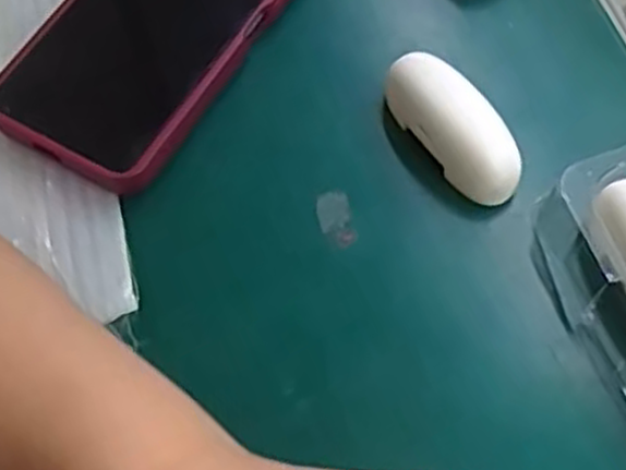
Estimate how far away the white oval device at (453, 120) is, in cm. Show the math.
Opposite edges: (396, 59), (513, 194)
Actual span: about 6.9 cm
Apparent span = sqrt((513 - 396)^2 + (194 - 59)^2) = 179 px
Focal length: about 850 px
Depth = focal length * actual span / apparent span = 850 * 6.9 / 179 = 32.8 cm
